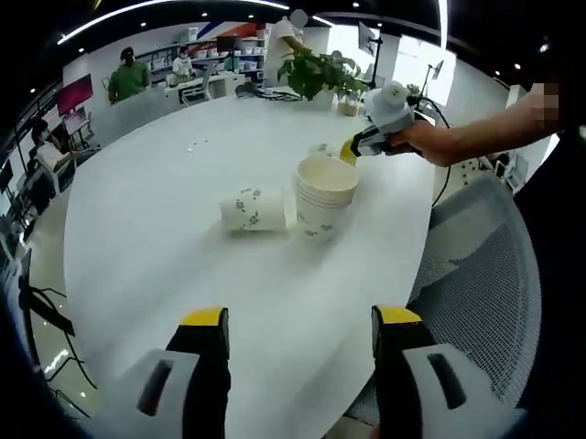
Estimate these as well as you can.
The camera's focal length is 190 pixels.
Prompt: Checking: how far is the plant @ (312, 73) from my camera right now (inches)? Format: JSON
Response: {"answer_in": 24.3}

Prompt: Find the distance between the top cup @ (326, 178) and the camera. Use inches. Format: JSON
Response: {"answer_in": 9.6}

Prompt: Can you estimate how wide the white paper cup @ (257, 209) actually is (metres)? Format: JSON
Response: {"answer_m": 0.058}

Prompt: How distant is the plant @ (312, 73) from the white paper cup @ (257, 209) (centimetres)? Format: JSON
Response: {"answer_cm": 69.5}

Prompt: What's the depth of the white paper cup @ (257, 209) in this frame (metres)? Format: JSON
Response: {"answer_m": 0.245}

